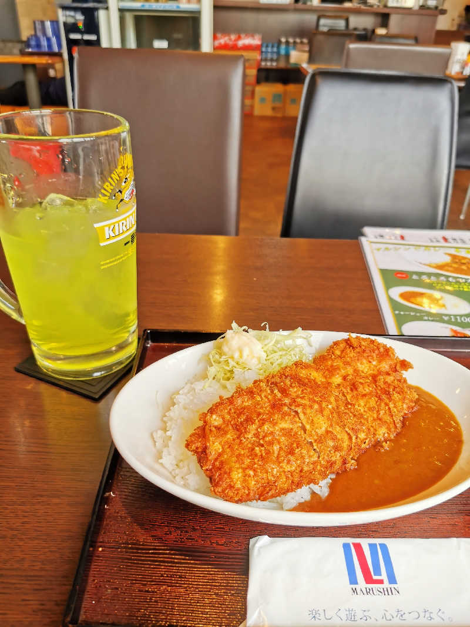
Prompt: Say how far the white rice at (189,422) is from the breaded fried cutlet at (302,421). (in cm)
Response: 7.7 cm

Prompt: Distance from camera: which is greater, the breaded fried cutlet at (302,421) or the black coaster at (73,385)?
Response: the black coaster

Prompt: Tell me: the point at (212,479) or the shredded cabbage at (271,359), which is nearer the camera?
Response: the point at (212,479)

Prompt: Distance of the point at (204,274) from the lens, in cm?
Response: 68.7 cm

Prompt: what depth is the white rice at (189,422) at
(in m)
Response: 0.456 m

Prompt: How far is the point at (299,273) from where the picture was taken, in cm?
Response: 69.3 cm

